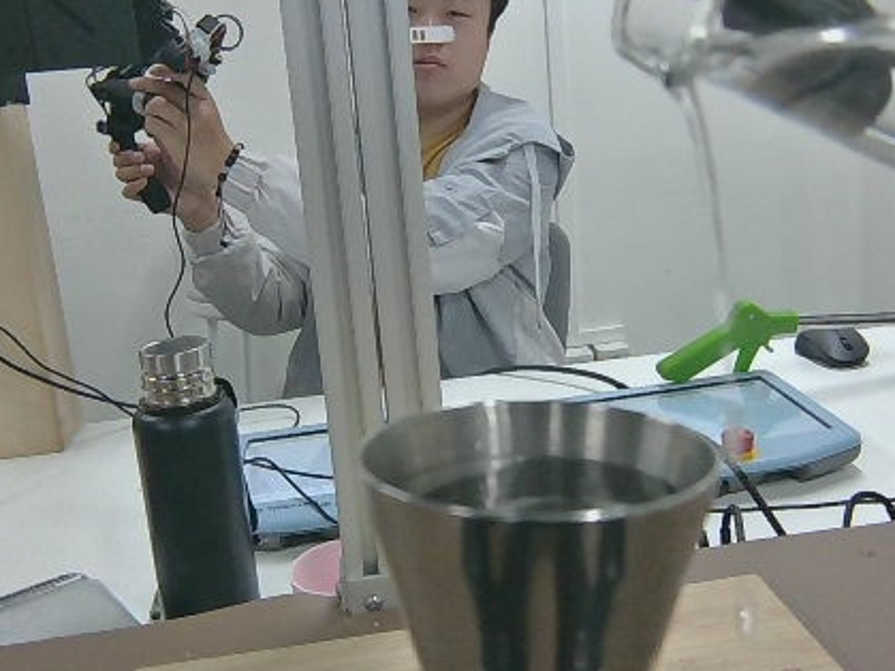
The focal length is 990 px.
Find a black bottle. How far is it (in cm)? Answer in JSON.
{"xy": [189, 415], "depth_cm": 68.0}
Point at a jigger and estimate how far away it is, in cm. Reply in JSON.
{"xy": [535, 522], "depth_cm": 13.8}
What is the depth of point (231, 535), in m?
0.706
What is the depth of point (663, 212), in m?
2.595
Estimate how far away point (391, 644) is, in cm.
50.0
